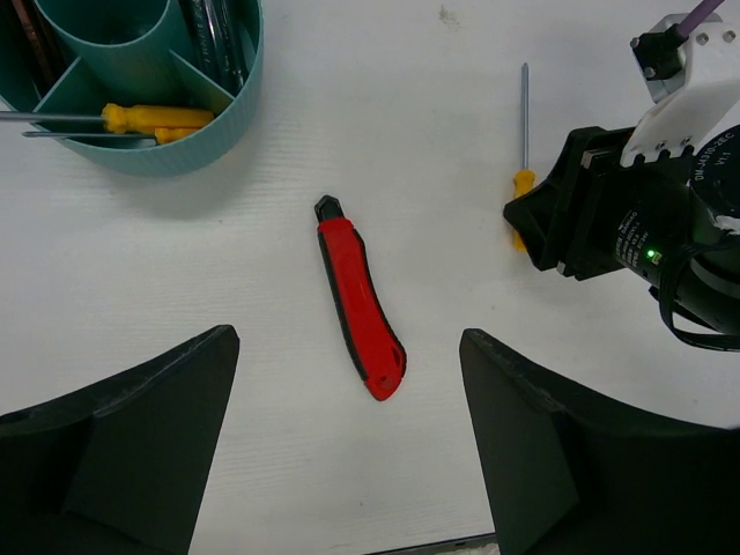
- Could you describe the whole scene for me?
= A white work surface holds a red and black utility knife in the middle and a yellow-handled screwdriver off to the right. A teal divided container with more tools sits at the top left, and a black robot gripper reaches in from the right. Two dark gripper fingers frame the bottom of the view.
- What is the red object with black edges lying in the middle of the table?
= It is a utility knife with a retractable-style body.
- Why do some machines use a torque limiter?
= It slips or disconnects when the load gets too high, protecting the machine from damage.
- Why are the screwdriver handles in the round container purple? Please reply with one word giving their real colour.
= Yellow
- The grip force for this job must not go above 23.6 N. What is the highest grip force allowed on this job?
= 23.6 N
- What about the red-and-black folding knife seen at (360, 298), within 4 in of the jaw tips?
= No.
